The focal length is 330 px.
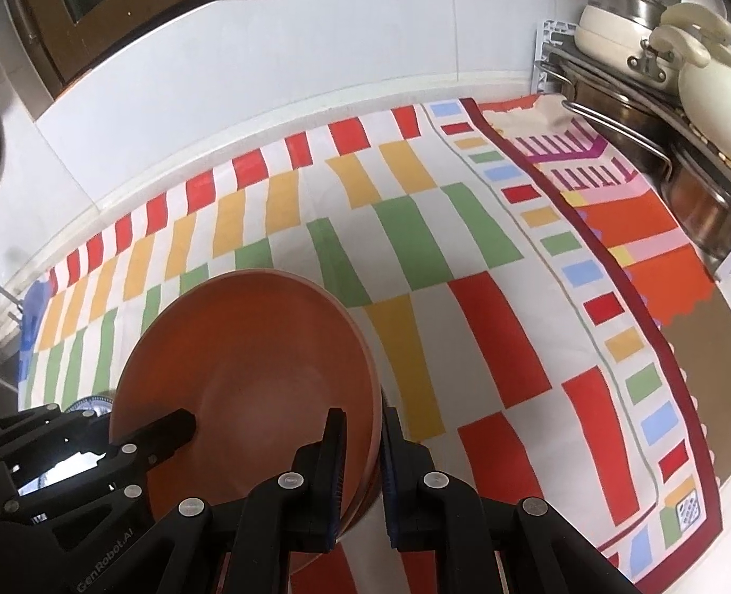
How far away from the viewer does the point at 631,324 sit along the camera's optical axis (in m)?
0.205

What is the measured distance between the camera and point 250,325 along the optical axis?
0.505 feet

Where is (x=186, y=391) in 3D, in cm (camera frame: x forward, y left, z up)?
(14.8, 9.4, -4.8)

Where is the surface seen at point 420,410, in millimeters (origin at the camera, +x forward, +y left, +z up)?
(199, -35, -72)

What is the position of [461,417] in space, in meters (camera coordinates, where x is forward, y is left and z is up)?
(0.192, -0.062, -0.076)

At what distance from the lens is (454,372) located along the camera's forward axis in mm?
210

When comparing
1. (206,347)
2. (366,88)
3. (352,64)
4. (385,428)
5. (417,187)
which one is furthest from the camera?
(366,88)

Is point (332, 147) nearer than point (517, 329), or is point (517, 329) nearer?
point (517, 329)

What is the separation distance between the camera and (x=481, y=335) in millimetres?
222

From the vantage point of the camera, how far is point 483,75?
1.268ft

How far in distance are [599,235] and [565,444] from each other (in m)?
0.207

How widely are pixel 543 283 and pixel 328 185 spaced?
0.771ft

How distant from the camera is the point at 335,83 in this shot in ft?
1.194

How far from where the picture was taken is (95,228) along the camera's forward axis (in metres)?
0.373

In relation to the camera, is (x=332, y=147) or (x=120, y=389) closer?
(x=120, y=389)

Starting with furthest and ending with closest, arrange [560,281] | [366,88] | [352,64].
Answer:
1. [366,88]
2. [352,64]
3. [560,281]

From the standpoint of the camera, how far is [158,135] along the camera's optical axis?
334mm

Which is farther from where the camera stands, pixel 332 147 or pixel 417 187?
pixel 332 147

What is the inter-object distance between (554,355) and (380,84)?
1.280 ft

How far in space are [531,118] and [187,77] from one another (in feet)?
1.523

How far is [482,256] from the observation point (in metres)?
0.260

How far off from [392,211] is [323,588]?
12.11 inches

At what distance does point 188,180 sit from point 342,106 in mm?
223
